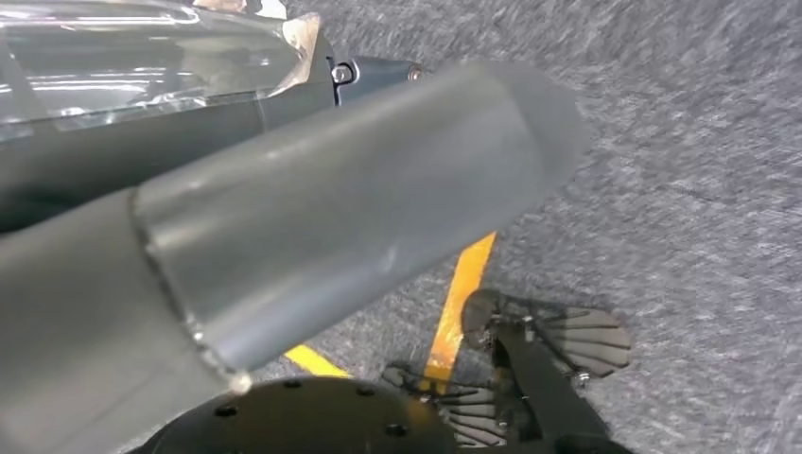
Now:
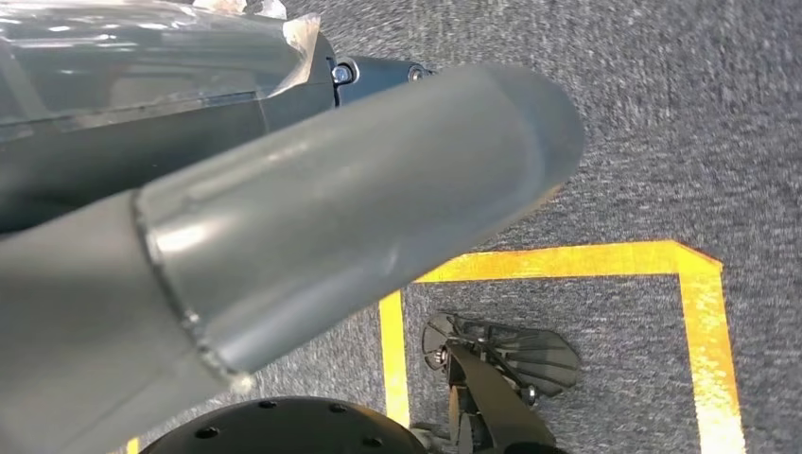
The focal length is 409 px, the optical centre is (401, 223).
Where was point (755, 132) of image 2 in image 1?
out of view
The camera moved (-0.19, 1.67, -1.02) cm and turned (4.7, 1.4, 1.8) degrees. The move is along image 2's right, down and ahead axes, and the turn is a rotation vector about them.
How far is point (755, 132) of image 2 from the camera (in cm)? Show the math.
In image 1: out of view, so can't triangulate
Estimated depth ≈ 13.7 cm
